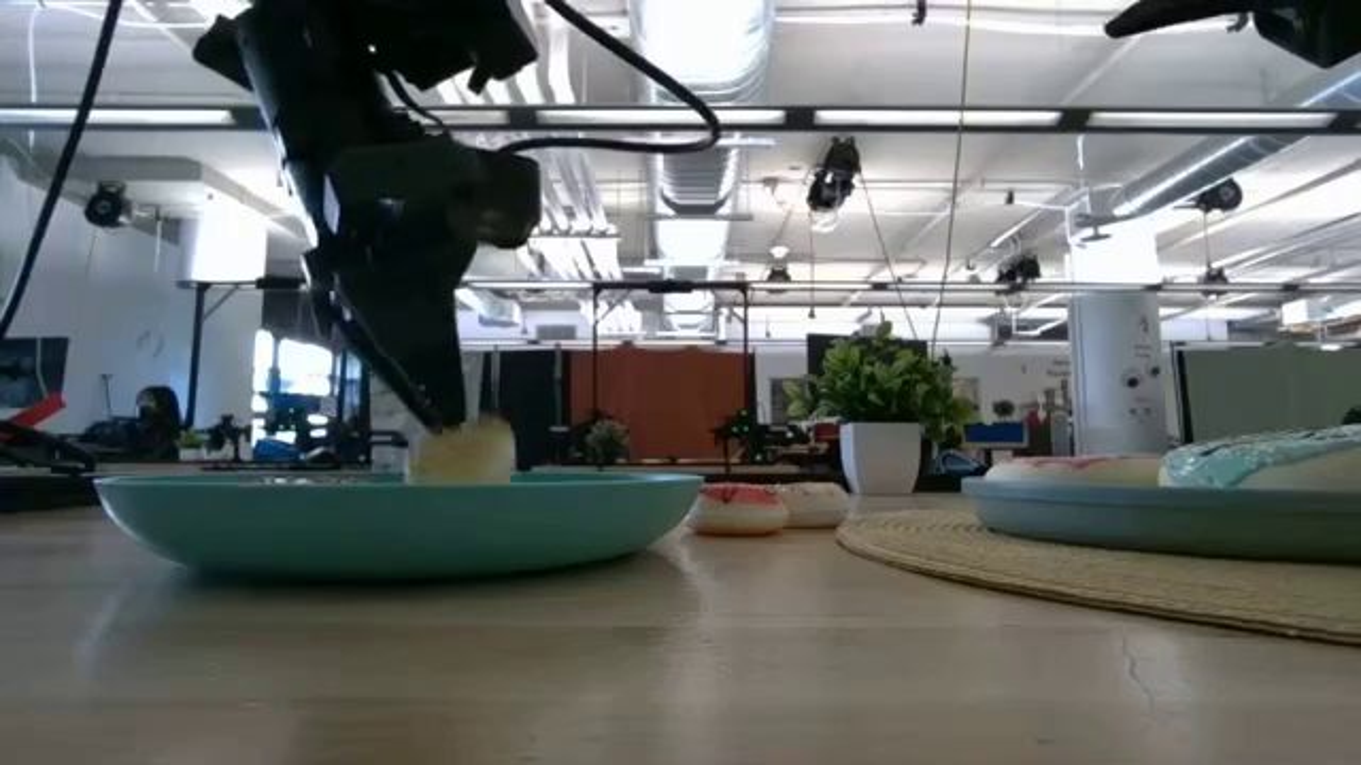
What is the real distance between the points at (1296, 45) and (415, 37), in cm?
43.8
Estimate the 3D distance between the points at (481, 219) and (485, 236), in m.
0.019
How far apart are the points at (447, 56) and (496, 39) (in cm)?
2.4
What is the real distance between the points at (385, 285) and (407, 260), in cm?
1.7
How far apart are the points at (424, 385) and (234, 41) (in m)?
0.189
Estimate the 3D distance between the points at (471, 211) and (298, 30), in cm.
10.4
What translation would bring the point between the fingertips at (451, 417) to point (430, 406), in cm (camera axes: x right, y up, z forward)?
-1.3, 0.5, 0.9
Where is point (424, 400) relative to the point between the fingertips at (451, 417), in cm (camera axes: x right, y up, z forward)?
-1.6, 0.8, 0.8
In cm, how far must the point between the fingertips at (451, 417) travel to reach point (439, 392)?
2.2
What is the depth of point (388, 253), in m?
0.283
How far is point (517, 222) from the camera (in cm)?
36.4
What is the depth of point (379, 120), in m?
0.319
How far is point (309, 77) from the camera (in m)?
0.308
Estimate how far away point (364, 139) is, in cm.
24.4
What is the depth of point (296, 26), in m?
0.310
